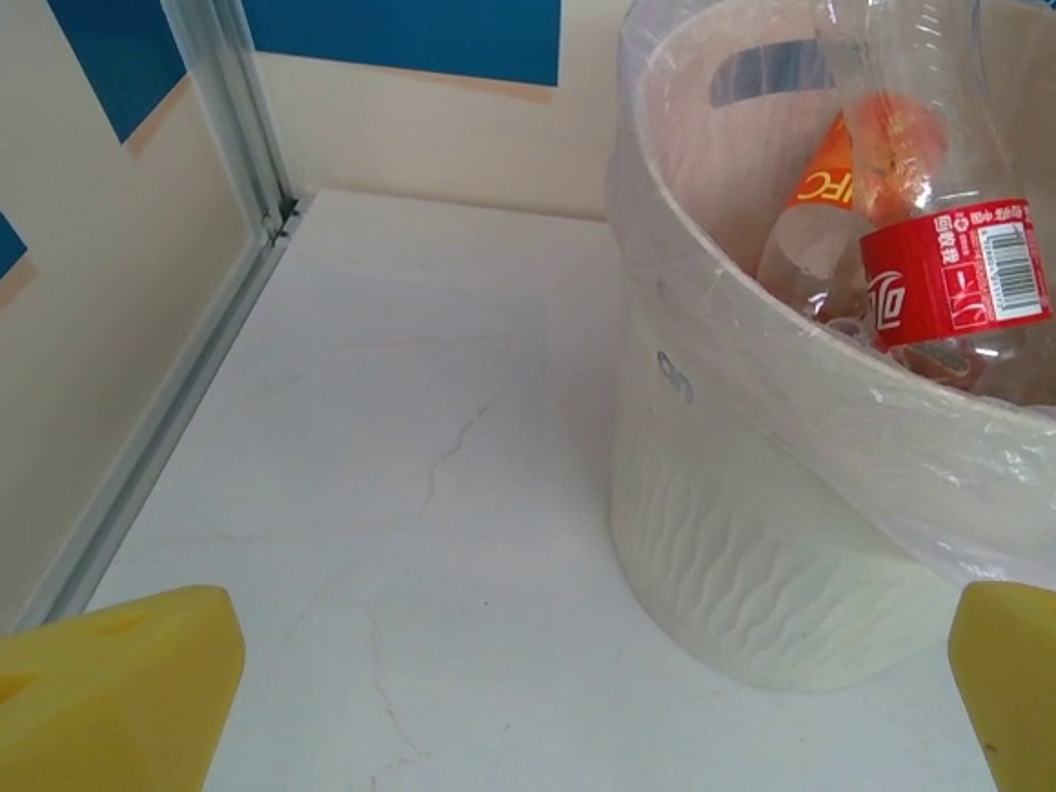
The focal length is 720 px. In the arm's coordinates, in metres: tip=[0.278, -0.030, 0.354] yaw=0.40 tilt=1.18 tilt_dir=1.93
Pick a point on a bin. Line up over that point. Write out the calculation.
Bin: pixel (729, 538)
Where the gripper would land: below the image
Gap right in the image ≈ 0.071 m
Gap up in the image ≈ 0.102 m
Image right, in the arm's axes = (cos(yaw), sin(yaw)) = (cos(0.40), sin(0.40)) = (0.921, 0.389)
Image up, in the arm's axes = (-sin(yaw), cos(yaw)) = (-0.389, 0.921)
Move = gap right · image right + gap up · image up = 0.071 · (0.921, 0.389) + 0.102 · (-0.389, 0.921) = (0.026, 0.122) m
Target = tip + move = (0.278, -0.030) + (0.026, 0.122) = (0.304, 0.092) m
Distance to move = √(0.026² + 0.122²) = 0.125 m
Lined up already (within 0.02 m)? 0.125 ≥ 0.02, so no
